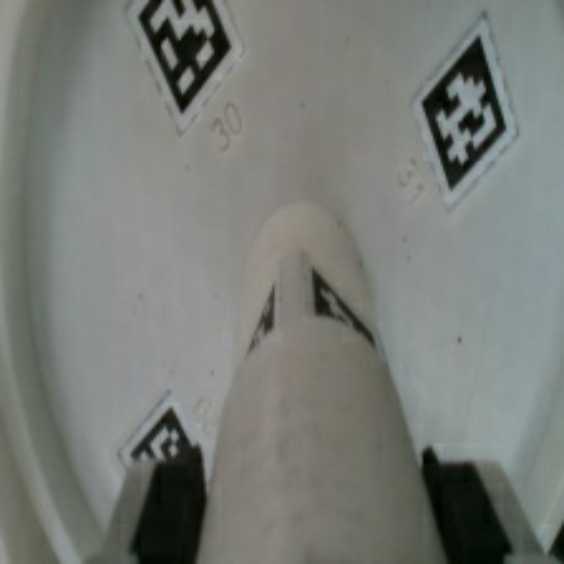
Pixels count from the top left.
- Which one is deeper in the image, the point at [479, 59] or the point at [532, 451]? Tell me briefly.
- The point at [532, 451] is further away.
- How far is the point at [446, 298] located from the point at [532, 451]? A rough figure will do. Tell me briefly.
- About 5 cm.
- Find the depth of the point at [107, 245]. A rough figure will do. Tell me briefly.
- That's 13 cm.
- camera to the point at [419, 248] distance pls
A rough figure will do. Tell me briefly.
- I'd say 13 cm.
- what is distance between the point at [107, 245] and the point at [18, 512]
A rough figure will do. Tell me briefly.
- My estimate is 6 cm.
